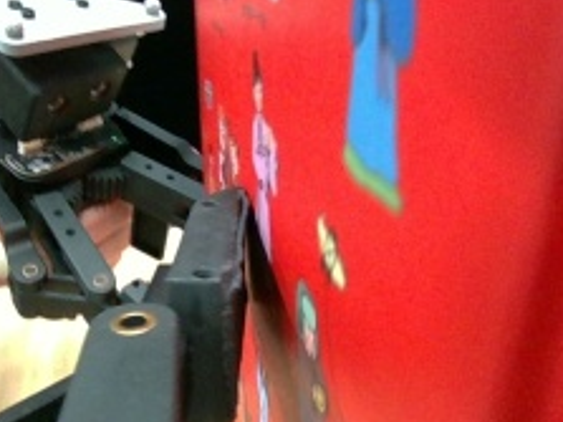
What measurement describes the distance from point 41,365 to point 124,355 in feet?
1.039

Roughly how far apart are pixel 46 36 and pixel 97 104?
4.2cm

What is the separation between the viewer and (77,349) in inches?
14.02

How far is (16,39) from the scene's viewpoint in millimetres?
174

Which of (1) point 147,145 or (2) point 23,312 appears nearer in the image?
(2) point 23,312

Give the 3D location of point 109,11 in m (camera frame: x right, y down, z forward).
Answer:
(-0.064, -0.074, 0.201)

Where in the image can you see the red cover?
(528, 200)

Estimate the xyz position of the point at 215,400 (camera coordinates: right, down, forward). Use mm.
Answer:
(-11, 31, 91)

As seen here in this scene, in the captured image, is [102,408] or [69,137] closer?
[102,408]

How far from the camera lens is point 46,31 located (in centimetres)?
18.1

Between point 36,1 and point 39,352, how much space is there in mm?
248

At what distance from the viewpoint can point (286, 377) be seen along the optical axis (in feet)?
0.355

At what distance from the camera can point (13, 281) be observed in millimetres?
175

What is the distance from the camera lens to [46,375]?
0.342m

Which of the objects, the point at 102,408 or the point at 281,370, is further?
the point at 281,370

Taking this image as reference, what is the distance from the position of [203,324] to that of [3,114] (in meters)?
0.148

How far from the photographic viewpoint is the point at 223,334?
9.0cm

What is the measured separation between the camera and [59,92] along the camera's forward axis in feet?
0.631
